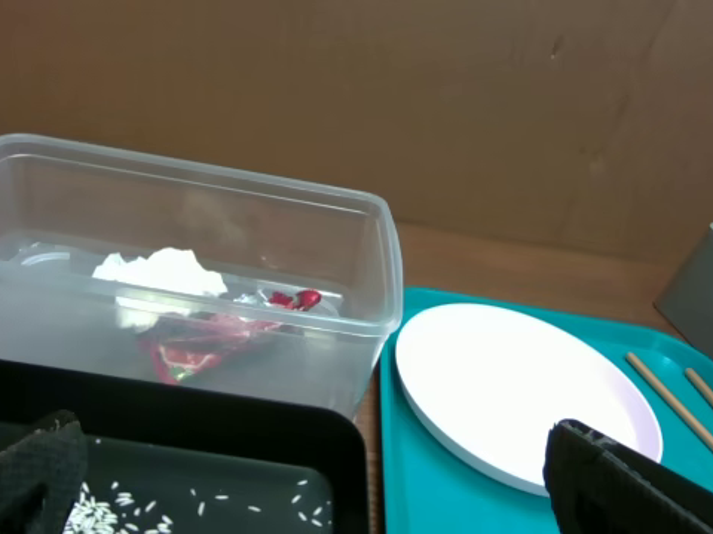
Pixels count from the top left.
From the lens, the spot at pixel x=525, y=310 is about 464 mm away.
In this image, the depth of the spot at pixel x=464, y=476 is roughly 301 mm.
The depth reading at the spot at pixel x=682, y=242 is 652 mm.
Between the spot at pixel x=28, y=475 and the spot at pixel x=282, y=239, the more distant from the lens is the spot at pixel x=282, y=239.
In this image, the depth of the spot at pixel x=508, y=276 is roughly 556 mm.
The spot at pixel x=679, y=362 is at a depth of 457 mm.
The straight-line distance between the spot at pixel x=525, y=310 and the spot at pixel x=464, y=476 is 207 mm.
